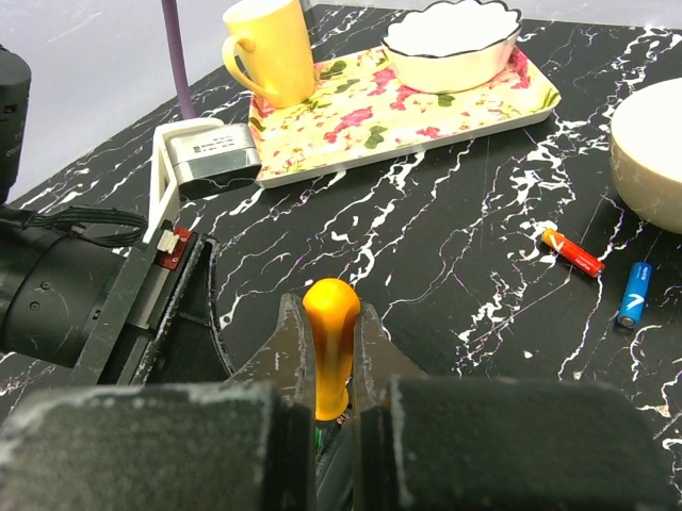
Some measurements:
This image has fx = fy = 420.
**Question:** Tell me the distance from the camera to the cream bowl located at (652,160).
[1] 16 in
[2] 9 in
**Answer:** [2] 9 in

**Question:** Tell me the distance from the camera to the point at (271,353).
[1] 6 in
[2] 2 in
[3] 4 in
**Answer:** [3] 4 in

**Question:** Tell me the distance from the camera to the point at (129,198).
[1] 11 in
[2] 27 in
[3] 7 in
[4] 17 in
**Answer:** [4] 17 in

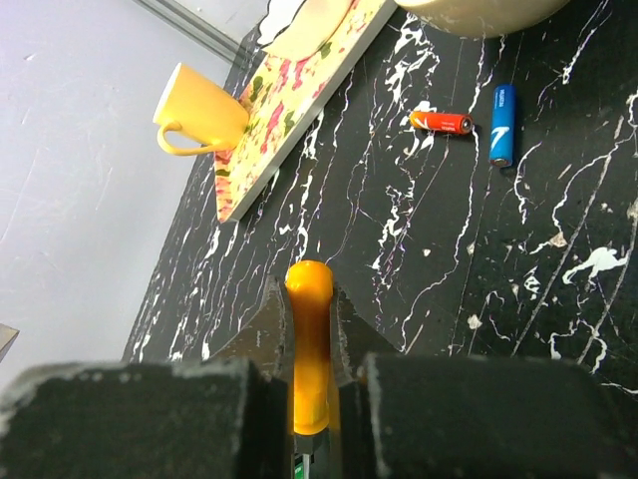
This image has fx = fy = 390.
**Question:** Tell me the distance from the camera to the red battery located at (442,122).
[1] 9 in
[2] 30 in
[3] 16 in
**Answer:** [1] 9 in

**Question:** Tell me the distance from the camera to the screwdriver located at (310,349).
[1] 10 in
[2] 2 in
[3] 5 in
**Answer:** [3] 5 in

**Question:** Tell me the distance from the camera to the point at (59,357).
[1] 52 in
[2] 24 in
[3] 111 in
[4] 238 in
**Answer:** [2] 24 in

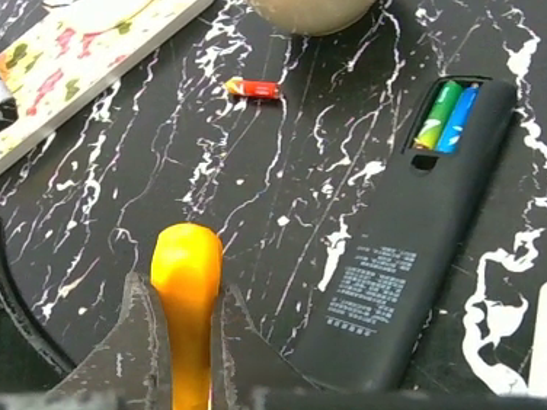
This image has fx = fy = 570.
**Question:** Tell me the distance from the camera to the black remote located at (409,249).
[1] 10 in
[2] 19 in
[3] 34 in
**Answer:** [1] 10 in

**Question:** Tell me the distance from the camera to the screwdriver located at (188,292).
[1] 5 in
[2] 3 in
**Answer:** [1] 5 in

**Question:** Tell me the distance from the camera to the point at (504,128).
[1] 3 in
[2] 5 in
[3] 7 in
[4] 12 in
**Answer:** [4] 12 in

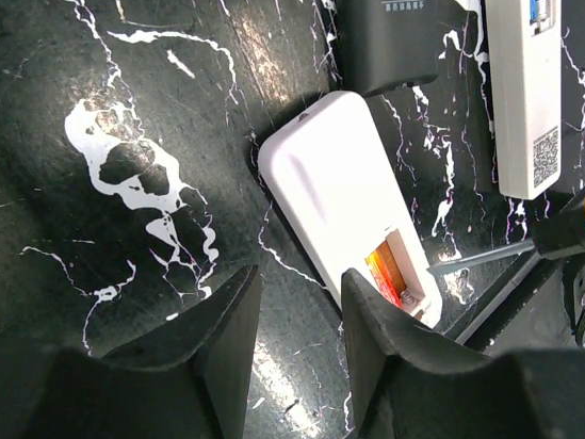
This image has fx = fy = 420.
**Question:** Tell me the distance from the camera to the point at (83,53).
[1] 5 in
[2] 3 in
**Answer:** [1] 5 in

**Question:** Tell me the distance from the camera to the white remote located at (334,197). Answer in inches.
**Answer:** 6 in

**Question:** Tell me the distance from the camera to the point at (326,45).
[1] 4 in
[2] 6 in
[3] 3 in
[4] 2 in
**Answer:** [2] 6 in

